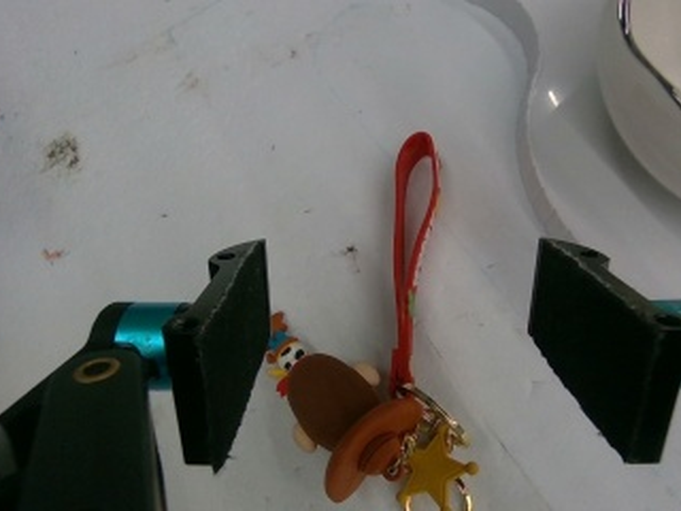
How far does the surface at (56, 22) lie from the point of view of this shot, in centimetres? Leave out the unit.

27.1

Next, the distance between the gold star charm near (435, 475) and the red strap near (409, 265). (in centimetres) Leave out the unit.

7.4

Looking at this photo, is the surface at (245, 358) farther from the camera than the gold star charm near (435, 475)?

No

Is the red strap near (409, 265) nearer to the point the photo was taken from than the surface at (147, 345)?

No

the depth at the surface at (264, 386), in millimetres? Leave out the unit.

181

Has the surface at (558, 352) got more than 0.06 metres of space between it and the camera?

Yes

